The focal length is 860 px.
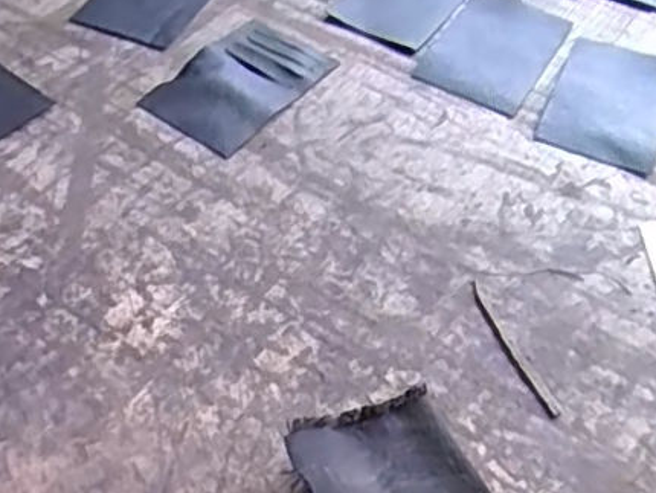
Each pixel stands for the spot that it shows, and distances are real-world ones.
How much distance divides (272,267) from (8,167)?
17.9 cm

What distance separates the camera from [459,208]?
1.753 ft

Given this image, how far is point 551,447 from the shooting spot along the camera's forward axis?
42.8 centimetres

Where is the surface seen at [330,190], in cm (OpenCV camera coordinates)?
(0.1, -3.6, 53.9)

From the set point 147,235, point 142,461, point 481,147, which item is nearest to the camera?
point 142,461

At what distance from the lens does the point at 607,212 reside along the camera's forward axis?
0.542 m

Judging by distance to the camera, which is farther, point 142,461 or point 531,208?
point 531,208

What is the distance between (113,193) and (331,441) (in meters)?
0.220

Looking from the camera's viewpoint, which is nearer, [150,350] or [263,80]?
[150,350]

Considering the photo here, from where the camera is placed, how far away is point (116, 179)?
1.734ft

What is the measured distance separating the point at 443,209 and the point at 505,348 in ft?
0.347

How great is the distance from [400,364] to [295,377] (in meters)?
0.057

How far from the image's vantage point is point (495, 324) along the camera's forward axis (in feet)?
1.561

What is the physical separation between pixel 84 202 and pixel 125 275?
0.211ft

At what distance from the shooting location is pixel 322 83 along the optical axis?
1.987ft

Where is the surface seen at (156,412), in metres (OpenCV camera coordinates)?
(-0.085, 0.082, 0.424)

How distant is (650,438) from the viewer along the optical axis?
0.436 metres

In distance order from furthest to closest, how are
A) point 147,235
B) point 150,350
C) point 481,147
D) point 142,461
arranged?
point 481,147, point 147,235, point 150,350, point 142,461

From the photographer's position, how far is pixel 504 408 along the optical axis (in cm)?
44.2

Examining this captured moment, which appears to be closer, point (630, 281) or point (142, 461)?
point (142, 461)

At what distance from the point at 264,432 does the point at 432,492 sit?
8.6 cm

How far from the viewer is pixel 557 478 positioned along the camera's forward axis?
16.44 inches

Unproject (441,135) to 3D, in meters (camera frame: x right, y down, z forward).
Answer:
(0.077, -0.075, 0.579)
